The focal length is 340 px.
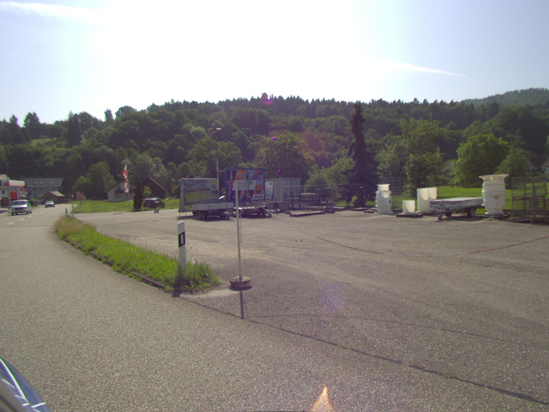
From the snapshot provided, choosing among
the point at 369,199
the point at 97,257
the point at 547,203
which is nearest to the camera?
the point at 97,257

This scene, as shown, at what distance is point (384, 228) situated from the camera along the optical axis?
14.2 metres

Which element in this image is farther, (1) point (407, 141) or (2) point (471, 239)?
(1) point (407, 141)

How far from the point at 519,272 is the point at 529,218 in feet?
34.7

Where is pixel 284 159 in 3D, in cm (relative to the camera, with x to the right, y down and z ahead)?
(195, -877, 6626)

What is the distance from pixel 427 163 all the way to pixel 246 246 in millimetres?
28894

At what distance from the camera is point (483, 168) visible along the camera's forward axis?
254 feet

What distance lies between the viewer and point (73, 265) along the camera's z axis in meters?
9.09

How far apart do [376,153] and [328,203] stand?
18.7 feet

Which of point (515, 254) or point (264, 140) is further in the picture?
point (264, 140)

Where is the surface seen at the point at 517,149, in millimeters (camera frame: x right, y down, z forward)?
(46436, -10378, 64196)

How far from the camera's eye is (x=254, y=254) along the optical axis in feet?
32.1

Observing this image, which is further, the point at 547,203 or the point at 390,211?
the point at 390,211

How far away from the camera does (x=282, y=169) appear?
63.7m

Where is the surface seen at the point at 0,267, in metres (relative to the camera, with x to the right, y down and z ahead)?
(-6.96, 1.52, 8.88)

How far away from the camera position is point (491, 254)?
8020 mm

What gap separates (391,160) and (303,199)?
16.5 m

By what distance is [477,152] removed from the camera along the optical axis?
254 ft

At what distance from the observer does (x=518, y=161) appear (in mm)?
64956

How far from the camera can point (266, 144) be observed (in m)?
67.8

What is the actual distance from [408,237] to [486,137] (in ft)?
268

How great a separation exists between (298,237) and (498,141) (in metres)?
83.9

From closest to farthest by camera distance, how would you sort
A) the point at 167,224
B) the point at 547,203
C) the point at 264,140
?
the point at 547,203, the point at 167,224, the point at 264,140
